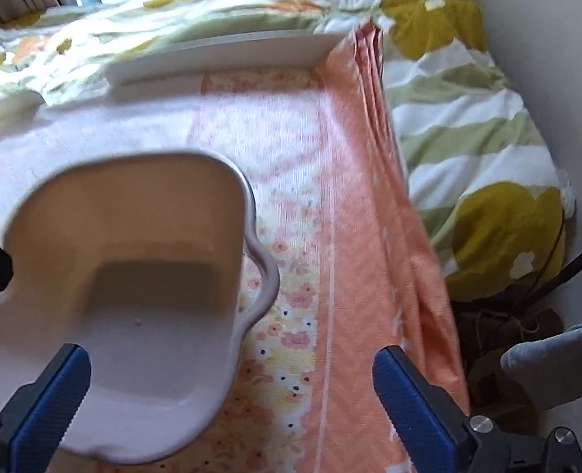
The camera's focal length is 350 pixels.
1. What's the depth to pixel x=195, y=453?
About 143mm.
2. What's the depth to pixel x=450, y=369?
About 131mm.
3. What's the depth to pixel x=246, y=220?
About 134mm.
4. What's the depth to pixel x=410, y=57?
About 575mm.
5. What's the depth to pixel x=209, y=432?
About 149mm.
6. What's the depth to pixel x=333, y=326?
About 176mm.
